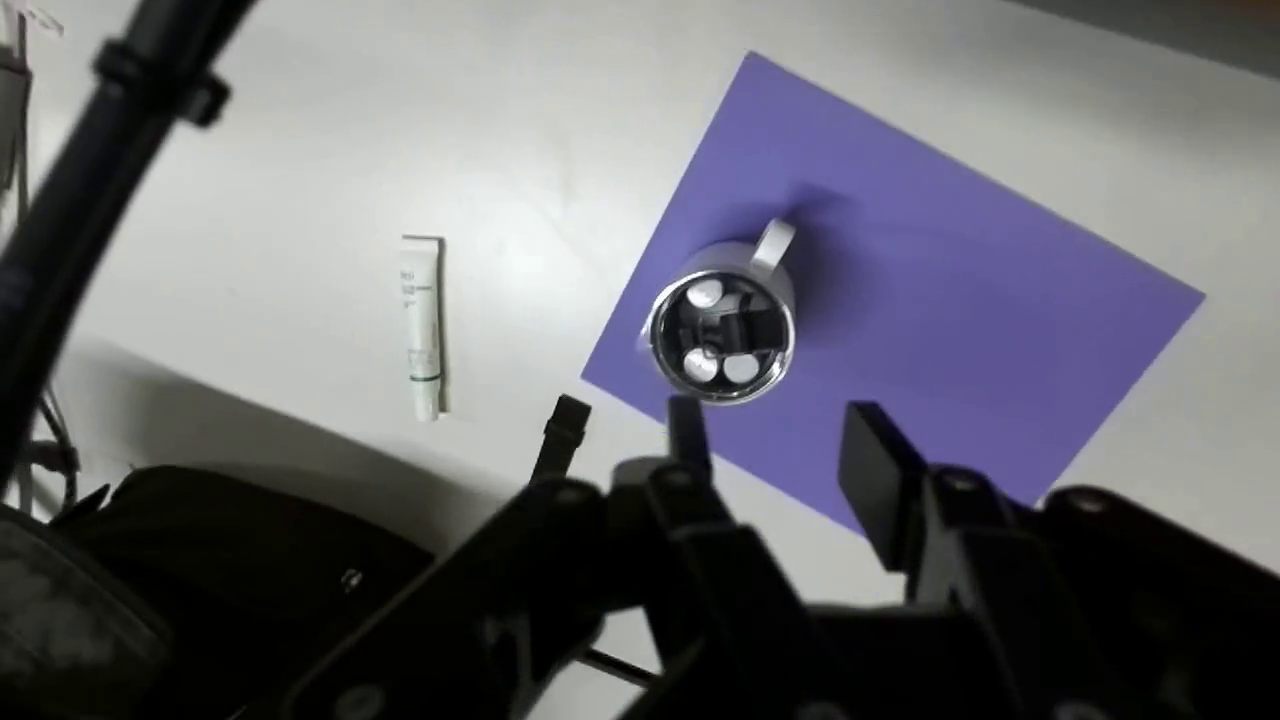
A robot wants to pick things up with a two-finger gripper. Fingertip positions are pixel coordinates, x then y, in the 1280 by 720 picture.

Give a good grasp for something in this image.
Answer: [[402, 327], [451, 334]]

